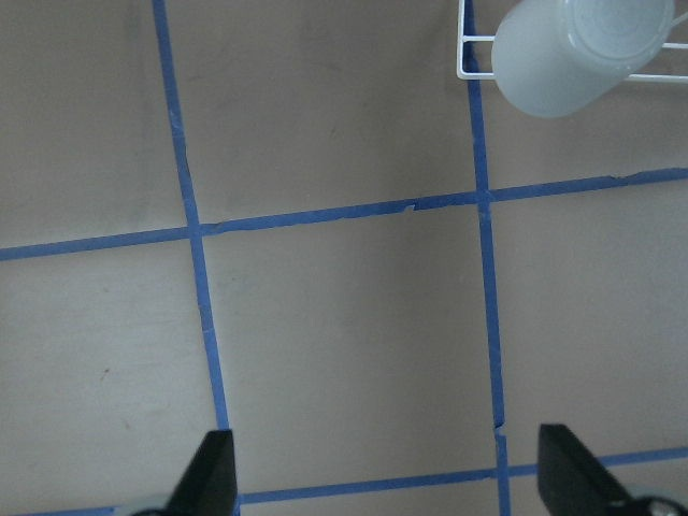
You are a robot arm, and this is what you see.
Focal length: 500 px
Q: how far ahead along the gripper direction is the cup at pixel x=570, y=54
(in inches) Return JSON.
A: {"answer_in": 3.9}
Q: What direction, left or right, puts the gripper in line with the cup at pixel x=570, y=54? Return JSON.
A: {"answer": "right"}
